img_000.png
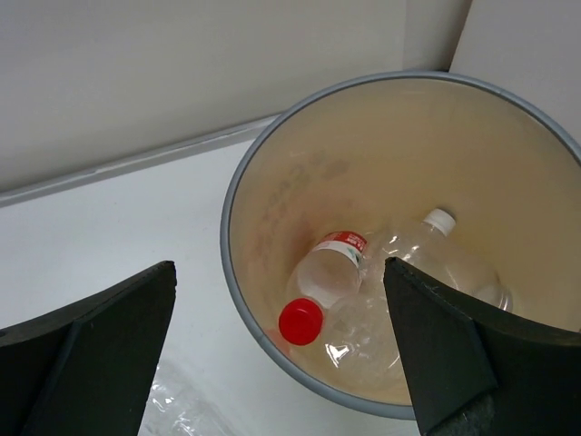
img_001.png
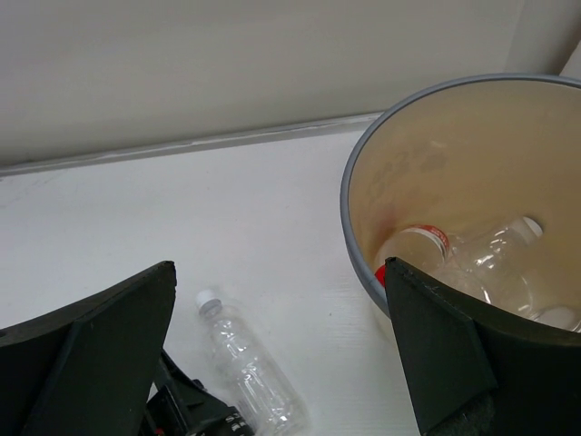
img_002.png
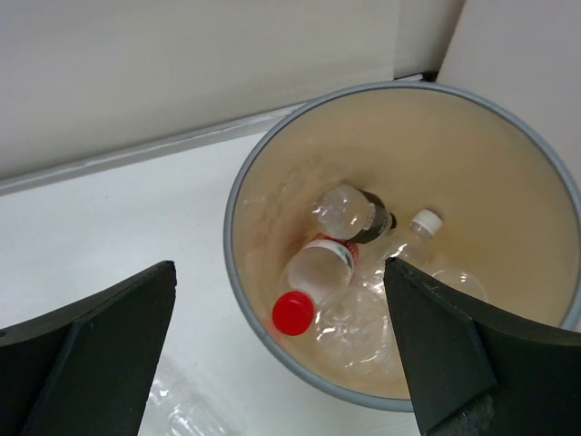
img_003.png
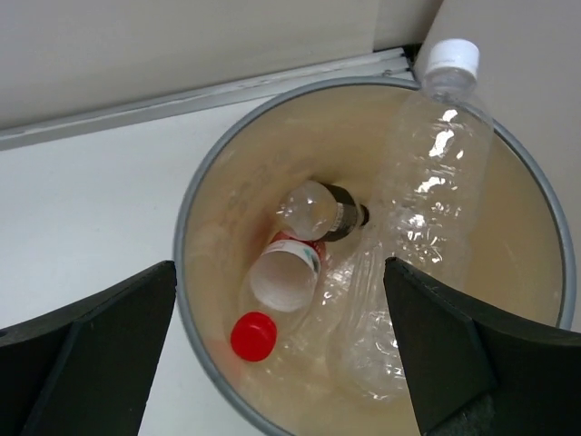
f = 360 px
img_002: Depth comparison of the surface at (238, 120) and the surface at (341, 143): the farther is the surface at (238, 120).
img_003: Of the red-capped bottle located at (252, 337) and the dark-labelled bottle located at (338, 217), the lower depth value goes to the red-capped bottle.
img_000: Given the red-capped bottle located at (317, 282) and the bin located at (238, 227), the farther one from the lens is the red-capped bottle.
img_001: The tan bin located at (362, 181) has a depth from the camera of 317 mm.
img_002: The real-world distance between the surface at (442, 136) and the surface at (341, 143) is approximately 88 mm.
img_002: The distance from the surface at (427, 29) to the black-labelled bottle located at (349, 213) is 373 mm.
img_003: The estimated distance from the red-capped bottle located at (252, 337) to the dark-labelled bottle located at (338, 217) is 152 mm.
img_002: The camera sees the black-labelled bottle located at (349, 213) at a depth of 371 mm.
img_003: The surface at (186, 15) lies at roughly 456 mm from the camera.
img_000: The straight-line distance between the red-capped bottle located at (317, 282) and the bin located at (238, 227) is 121 mm.
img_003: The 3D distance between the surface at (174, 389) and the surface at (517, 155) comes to 426 mm.
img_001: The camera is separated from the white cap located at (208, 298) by 488 mm.
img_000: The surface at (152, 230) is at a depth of 561 mm.
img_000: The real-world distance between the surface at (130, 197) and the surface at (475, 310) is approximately 605 mm.
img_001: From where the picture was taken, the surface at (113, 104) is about 668 mm away.
